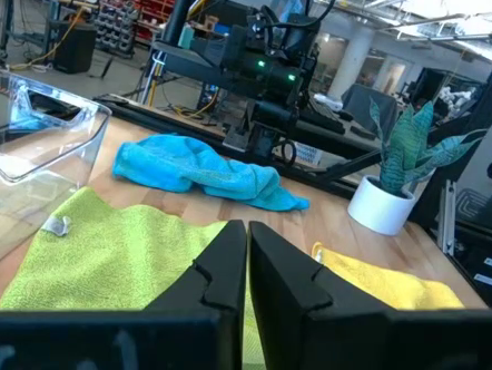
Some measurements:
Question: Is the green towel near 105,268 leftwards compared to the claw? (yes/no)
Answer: Yes

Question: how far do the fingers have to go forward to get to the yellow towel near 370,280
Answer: 22.5 cm

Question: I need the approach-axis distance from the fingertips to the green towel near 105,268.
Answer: 14.3 cm

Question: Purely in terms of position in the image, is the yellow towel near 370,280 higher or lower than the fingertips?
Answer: Lower

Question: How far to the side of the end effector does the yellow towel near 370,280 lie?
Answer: Right by 15.6 cm

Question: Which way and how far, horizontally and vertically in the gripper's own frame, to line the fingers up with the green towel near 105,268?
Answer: Left by 9.6 cm, down by 11.1 cm

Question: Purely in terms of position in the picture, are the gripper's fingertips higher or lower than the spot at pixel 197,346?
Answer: Higher

